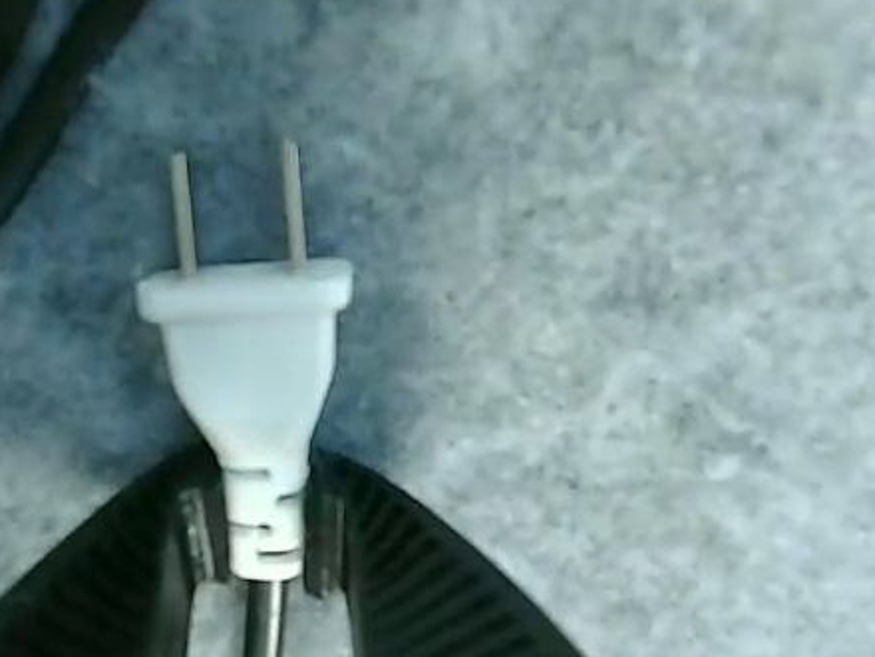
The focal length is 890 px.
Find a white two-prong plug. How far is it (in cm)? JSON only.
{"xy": [249, 329], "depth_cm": 11.5}
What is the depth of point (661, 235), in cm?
11.7
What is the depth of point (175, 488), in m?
0.110
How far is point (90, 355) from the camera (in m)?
0.122
